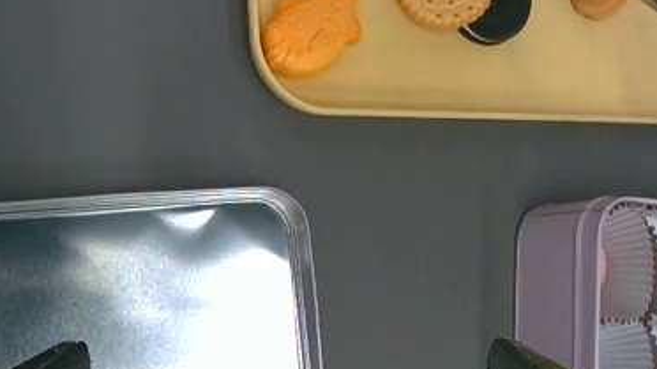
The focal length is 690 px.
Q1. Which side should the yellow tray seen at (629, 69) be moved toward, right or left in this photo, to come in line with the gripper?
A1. Left

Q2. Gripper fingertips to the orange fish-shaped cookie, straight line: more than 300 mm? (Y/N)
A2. N

